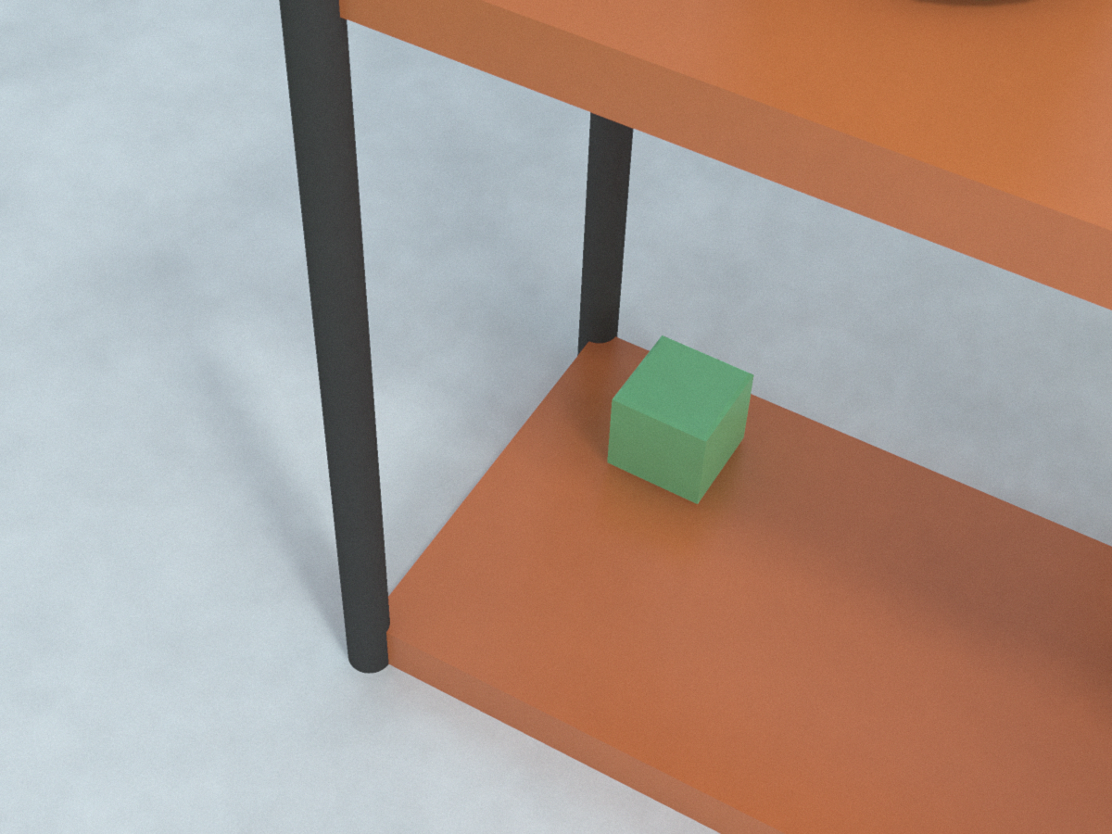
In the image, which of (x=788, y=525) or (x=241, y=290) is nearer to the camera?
(x=788, y=525)

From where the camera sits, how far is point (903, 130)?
0.343 m

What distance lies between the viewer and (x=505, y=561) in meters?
0.588

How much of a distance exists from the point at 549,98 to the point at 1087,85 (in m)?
0.445

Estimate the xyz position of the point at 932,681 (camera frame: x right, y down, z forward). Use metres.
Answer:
(0.119, 0.083, 0.562)

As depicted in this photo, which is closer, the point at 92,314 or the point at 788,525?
the point at 788,525

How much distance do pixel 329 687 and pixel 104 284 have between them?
21.0 centimetres

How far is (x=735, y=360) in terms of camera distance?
67.7 centimetres

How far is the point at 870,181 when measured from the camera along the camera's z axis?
347mm

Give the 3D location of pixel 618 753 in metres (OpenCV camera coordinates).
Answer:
(0.019, 0.103, 0.544)

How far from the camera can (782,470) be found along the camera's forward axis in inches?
24.32

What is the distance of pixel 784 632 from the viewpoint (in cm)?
57.2

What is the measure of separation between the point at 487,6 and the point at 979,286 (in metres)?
0.387

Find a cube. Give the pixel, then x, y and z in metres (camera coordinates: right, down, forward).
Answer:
[679,418], at (0.041, 0.000, 0.585)

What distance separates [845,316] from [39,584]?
0.316 m

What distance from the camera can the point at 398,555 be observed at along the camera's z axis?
611 mm

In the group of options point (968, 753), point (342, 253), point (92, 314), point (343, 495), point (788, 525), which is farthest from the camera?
point (92, 314)

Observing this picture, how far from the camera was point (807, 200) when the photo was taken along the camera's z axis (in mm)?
739
